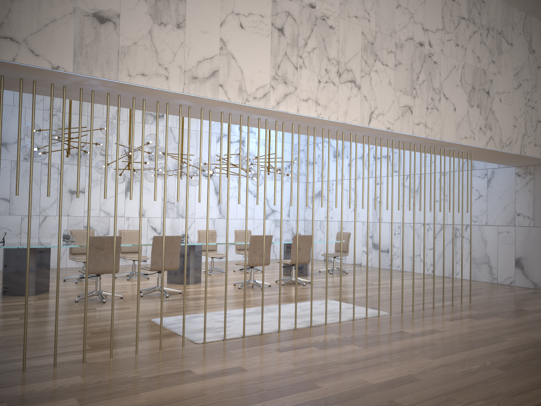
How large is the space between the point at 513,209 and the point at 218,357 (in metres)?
7.93

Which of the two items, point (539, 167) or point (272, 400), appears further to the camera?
point (539, 167)

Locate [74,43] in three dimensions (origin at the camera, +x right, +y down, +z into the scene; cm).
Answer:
(-164, -133, 392)

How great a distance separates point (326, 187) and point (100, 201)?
674cm

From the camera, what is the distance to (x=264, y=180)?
210 inches

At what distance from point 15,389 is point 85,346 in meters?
0.74

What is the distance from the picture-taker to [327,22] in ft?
18.2

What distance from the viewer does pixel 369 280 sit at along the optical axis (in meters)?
10.2

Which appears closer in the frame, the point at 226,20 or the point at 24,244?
the point at 226,20

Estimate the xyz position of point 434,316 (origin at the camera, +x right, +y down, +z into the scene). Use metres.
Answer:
(2.27, 1.58, 6.49)

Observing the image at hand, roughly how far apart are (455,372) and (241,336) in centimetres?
221

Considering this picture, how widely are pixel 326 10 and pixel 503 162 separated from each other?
5.48 m

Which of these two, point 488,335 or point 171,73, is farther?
point 488,335

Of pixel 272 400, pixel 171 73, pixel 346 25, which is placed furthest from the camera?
pixel 346 25

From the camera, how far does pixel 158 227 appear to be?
12.7 meters

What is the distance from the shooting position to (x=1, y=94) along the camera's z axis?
3846 mm

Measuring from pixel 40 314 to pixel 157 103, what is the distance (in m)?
3.43

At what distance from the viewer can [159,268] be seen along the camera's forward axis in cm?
761

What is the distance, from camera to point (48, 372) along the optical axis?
389 cm

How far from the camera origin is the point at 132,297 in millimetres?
7513

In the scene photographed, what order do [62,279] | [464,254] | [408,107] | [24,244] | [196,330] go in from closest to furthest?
[196,330] < [408,107] < [24,244] < [62,279] < [464,254]

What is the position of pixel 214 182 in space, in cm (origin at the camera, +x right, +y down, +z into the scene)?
(-163, -61, 1367)

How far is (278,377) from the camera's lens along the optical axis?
3.90m
